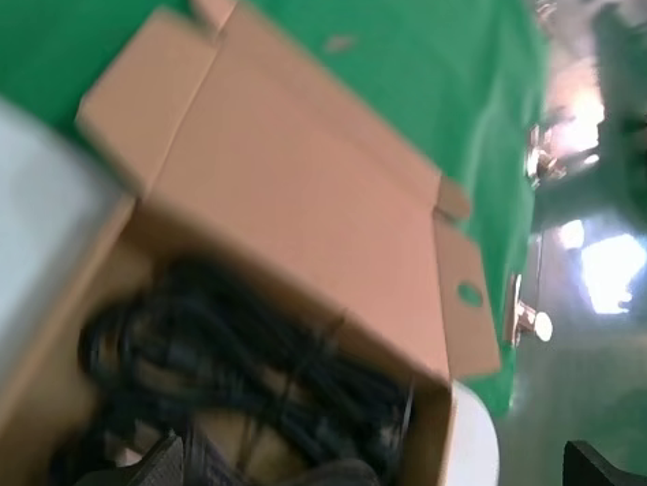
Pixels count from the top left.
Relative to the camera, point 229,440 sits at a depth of 31.1 centimetres.
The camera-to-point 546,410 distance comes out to 188.7 centimetres.
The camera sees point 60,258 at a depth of 28.4 centimetres.
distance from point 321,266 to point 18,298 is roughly 16.3 centimetres
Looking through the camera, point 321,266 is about 33.3 centimetres away.
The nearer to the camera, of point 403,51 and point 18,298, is point 18,298.
